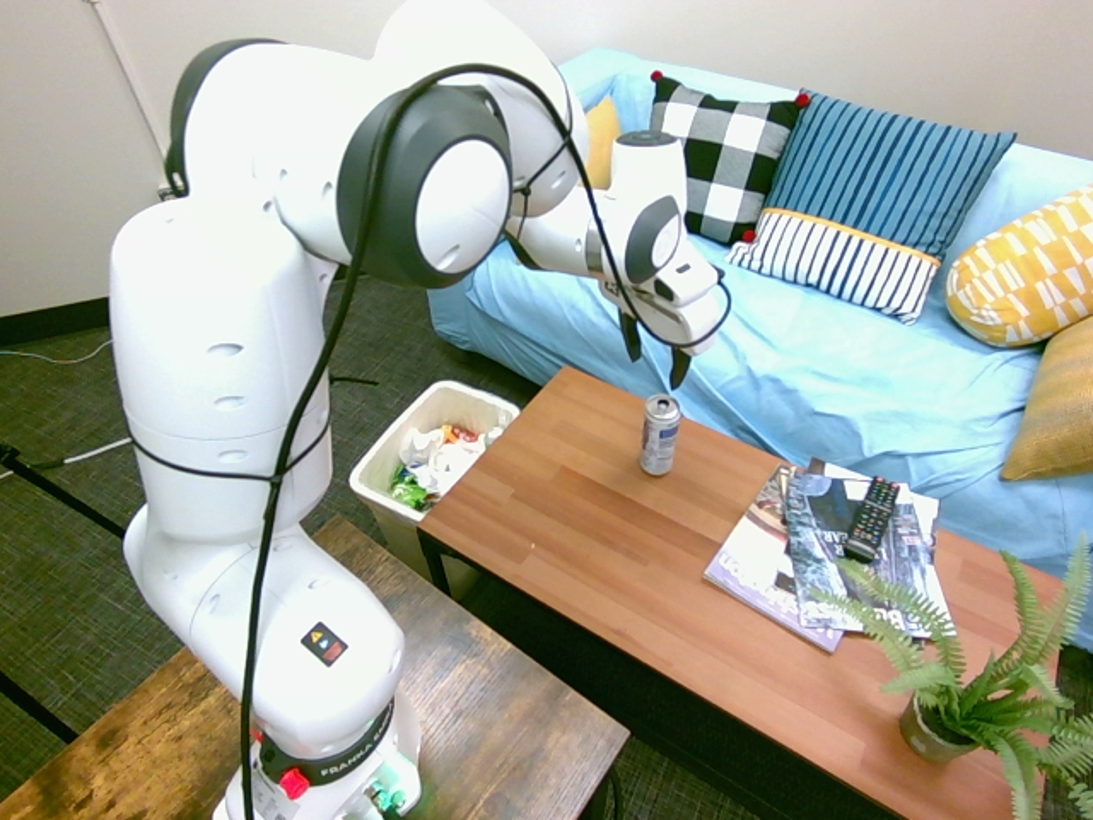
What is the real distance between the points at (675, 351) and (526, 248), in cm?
25.8
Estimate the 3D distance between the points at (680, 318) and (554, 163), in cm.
38.6
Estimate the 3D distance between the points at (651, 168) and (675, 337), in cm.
22.4
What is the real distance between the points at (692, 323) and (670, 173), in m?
0.174
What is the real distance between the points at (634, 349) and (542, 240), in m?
0.301
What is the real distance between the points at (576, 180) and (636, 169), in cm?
20.9
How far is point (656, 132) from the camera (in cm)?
72.4
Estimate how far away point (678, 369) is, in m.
0.906
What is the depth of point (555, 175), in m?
0.493
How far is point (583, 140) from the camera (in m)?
0.505
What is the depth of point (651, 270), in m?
0.712
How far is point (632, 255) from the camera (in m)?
0.688
